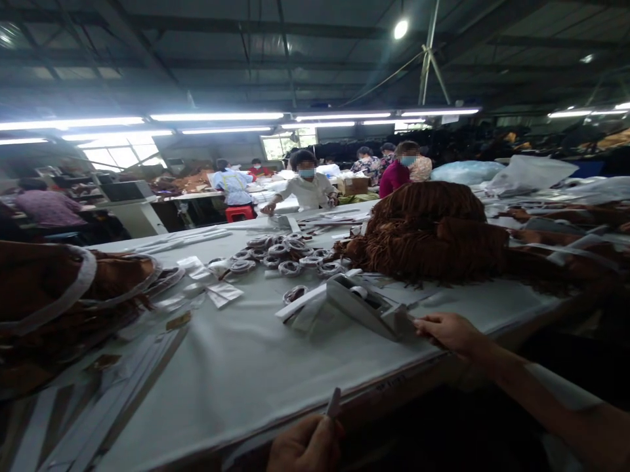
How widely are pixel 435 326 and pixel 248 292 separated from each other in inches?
20.81

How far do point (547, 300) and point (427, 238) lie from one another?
14.11 inches

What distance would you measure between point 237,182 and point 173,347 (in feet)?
9.038

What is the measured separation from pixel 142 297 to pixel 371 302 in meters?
0.682

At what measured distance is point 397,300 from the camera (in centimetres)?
55.7

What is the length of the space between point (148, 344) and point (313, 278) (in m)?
0.489

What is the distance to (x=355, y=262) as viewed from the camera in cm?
76.6

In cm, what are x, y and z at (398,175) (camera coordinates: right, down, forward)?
(79.8, -77.0, 194.2)

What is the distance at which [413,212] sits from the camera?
667mm

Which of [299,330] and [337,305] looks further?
[337,305]

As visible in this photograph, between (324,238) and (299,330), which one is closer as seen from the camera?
(299,330)

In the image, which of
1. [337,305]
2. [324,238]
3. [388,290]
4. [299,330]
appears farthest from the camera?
[324,238]

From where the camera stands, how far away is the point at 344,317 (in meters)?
0.515

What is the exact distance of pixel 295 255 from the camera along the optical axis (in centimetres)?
80.1

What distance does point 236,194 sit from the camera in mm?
3023

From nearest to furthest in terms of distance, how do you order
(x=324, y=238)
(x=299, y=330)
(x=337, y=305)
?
(x=299, y=330), (x=337, y=305), (x=324, y=238)

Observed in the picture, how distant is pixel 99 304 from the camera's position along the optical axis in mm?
529

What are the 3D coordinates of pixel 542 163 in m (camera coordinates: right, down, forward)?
(1.575, -0.670, 1.399)

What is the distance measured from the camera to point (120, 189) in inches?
77.33

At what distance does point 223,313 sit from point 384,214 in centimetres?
68.1

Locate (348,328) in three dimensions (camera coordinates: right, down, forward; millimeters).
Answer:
(80, 292, 481)

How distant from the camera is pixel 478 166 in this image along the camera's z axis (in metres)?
3.002
